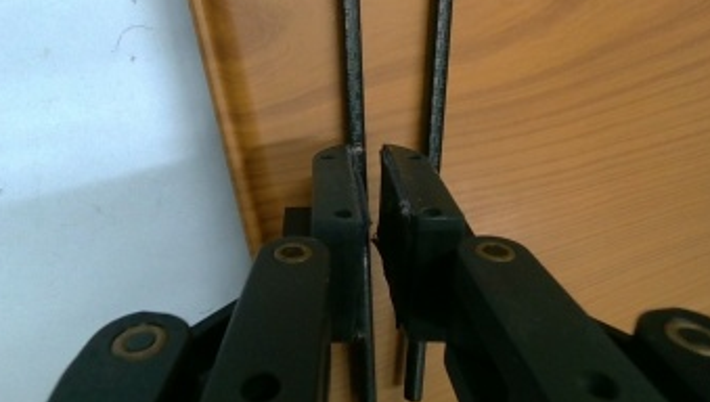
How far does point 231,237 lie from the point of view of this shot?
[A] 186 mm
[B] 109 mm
B
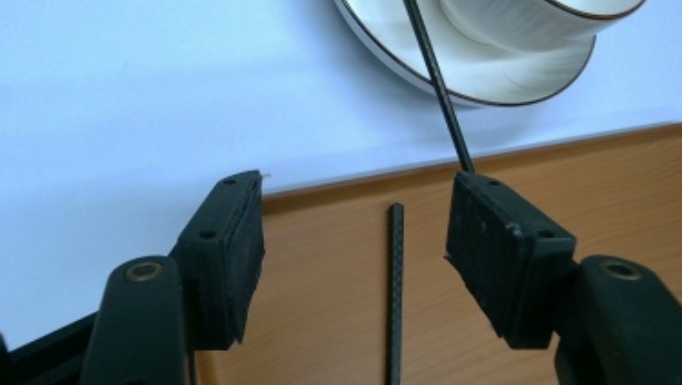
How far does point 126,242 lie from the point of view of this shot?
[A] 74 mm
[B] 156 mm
B
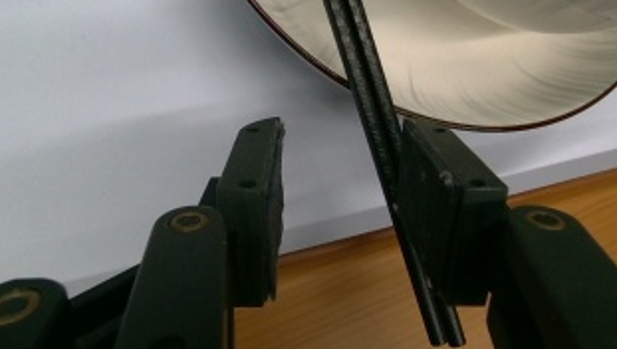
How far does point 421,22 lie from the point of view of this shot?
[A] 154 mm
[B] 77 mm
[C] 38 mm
A
